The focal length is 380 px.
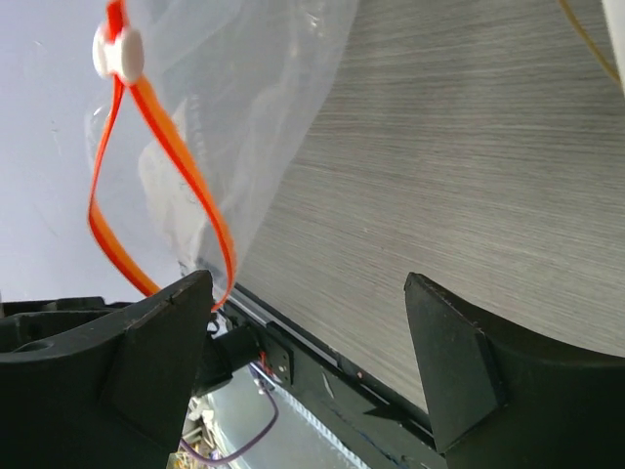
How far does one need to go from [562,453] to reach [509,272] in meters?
0.24

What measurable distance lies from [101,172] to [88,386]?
0.73 meters

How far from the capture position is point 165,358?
0.10 meters

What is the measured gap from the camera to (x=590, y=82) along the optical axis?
0.683ft

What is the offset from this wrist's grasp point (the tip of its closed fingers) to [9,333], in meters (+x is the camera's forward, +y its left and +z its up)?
(0.036, 0.147, -0.031)

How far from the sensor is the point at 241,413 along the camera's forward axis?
0.81 meters

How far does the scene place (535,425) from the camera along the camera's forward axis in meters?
0.06

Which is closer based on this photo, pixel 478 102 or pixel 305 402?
pixel 478 102

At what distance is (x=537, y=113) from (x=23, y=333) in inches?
12.19

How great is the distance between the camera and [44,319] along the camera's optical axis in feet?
0.65

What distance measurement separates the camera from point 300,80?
387 millimetres

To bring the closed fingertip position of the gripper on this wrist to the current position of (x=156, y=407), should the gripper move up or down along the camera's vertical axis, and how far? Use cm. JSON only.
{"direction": "down", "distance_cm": 2.7}

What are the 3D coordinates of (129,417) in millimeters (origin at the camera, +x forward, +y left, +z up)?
(84, 41, -41)

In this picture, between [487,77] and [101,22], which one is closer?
[487,77]

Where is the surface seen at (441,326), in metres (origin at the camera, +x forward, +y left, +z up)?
(0.107, -0.036, -0.026)

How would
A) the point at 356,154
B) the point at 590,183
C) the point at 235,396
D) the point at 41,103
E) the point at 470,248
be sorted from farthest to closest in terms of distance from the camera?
the point at 235,396 > the point at 41,103 > the point at 356,154 > the point at 470,248 > the point at 590,183

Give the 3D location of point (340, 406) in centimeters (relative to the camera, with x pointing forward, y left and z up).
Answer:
(49.9, -3.4, -22.6)

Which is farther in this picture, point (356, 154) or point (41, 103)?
point (41, 103)

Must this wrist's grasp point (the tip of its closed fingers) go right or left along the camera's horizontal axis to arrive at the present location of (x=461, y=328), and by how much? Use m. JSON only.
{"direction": "right", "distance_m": 0.039}

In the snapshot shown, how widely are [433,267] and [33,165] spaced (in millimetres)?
657

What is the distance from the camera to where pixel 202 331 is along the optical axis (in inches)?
5.48

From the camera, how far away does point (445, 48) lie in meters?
0.26

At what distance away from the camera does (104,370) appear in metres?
0.07

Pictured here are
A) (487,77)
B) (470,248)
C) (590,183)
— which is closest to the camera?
(590,183)

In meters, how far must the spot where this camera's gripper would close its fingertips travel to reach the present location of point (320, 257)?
0.30

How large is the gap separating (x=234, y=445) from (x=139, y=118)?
76.6 cm

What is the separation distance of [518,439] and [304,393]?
0.54 meters
